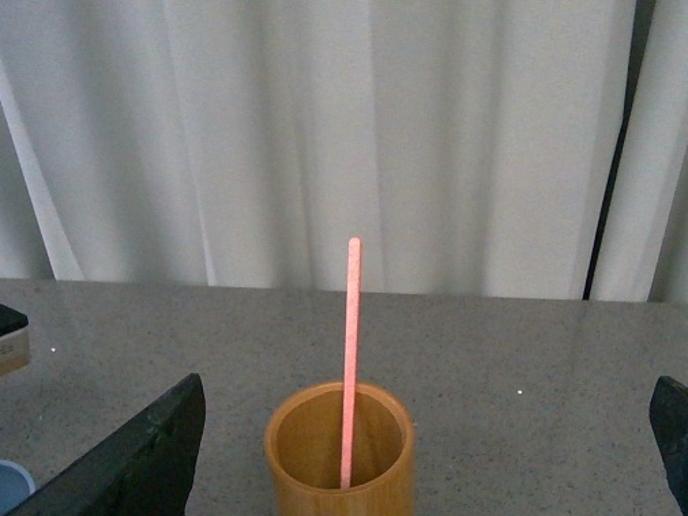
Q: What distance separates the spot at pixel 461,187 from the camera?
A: 60.7 cm.
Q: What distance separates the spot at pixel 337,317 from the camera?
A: 61.5 cm.
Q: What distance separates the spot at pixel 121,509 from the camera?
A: 7.3 cm.
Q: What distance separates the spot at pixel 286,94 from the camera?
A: 58.9 cm.
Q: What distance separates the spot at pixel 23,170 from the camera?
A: 62.6 cm.
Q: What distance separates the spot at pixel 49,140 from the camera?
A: 60.8 cm.
